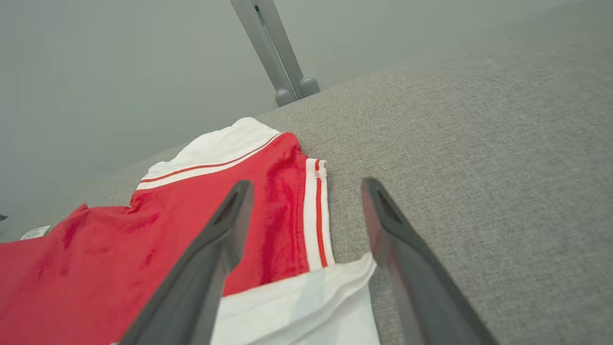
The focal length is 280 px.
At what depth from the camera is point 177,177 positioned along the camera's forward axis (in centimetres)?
27.8

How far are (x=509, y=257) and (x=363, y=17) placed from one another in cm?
51.9

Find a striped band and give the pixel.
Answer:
(317, 216)

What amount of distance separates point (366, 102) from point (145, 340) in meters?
0.25

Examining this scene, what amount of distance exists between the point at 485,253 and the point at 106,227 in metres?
0.30

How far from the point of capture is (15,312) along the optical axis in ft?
0.74

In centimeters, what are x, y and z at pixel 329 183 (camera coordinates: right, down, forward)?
(1.7, 0.8, 20.6)

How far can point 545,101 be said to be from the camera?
193 millimetres

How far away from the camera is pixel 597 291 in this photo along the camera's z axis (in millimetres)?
116

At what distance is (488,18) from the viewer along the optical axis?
54.9 cm

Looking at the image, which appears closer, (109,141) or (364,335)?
(364,335)

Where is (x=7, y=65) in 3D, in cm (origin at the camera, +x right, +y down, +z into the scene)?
(-60.0, -21.5, 50.5)

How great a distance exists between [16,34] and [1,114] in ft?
0.72

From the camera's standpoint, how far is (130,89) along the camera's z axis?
577 millimetres

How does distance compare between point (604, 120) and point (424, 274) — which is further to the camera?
point (604, 120)

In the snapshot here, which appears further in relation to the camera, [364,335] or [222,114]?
[222,114]

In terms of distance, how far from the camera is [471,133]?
194mm

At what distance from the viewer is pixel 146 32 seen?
50.6 cm
